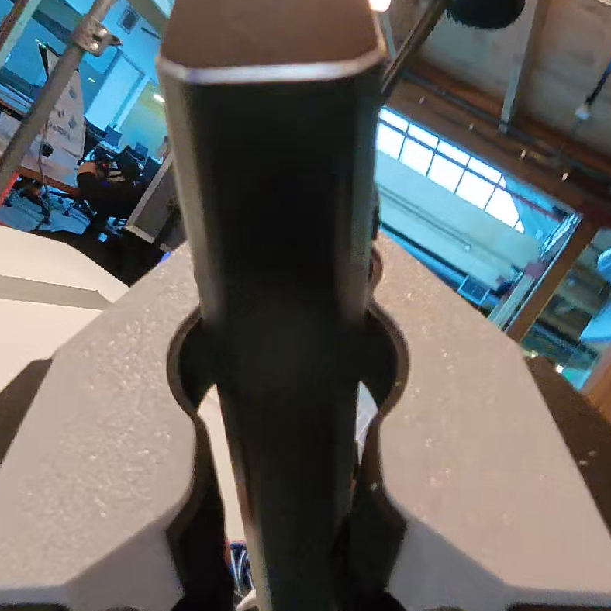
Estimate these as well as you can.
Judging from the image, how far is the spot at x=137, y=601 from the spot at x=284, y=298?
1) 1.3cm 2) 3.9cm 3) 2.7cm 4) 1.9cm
2
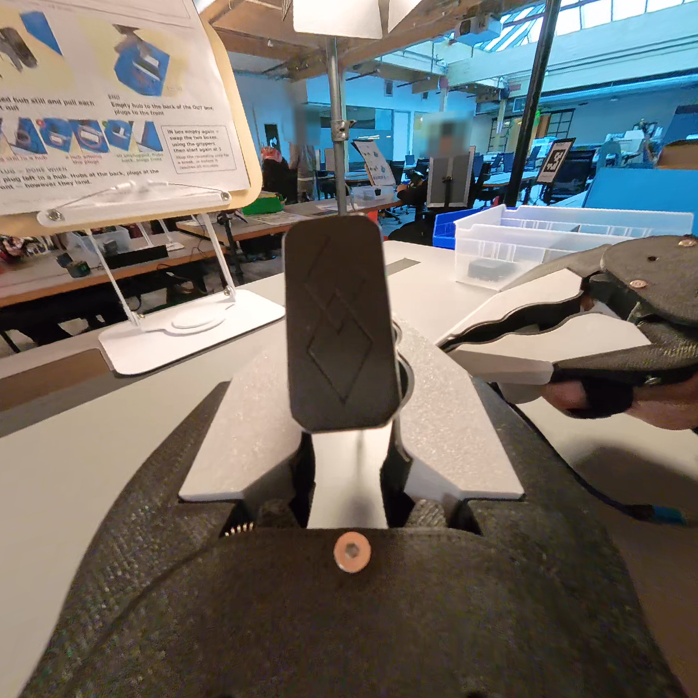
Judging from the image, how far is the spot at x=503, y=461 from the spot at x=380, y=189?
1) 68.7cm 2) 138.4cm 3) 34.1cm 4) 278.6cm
4
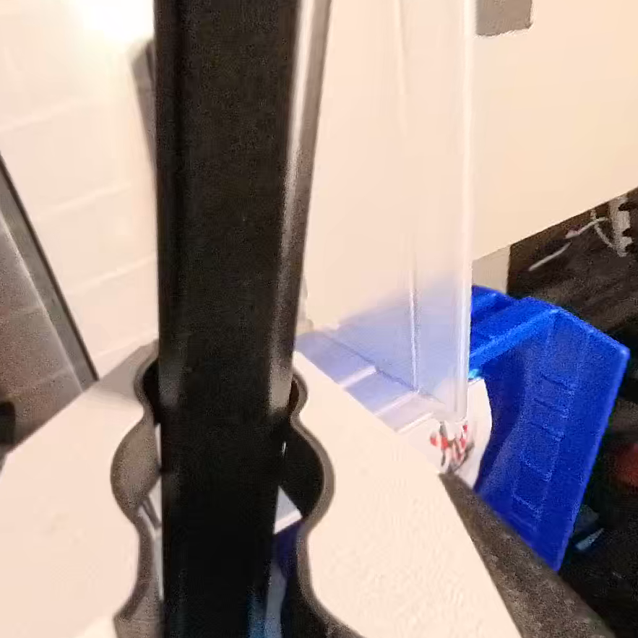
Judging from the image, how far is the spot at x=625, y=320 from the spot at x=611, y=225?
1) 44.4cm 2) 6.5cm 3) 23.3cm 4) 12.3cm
1
